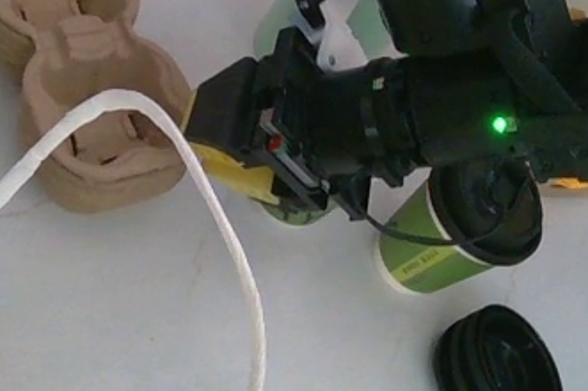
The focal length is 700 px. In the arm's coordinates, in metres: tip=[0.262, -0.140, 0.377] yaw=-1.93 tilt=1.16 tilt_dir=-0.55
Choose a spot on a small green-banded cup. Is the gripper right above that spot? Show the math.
Small green-banded cup: at (432, 265)
Where the gripper would land: below the picture
Error right in the picture ≈ 0.263 m
Error up in the picture ≈ 0.186 m
Picture right, in the arm's axes = (cos(yaw), sin(yaw)) = (cos(-1.93), sin(-1.93)) = (-0.352, -0.936)
Picture up, in the arm's axes = (-sin(yaw), cos(yaw)) = (0.936, -0.352)
Move = error right * picture right + error up * picture up = 0.263 * (-0.352, -0.936) + 0.186 * (0.936, -0.352) = (0.082, -0.312) m
Target = tip + move = (0.262, -0.140) + (0.082, -0.312) = (0.344, -0.452) m
Distance to move = sqrt(0.082^2 + (-0.312)^2) = 0.323 m
Lined up (within 0.02 m)? 0.323 >= 0.02, so no
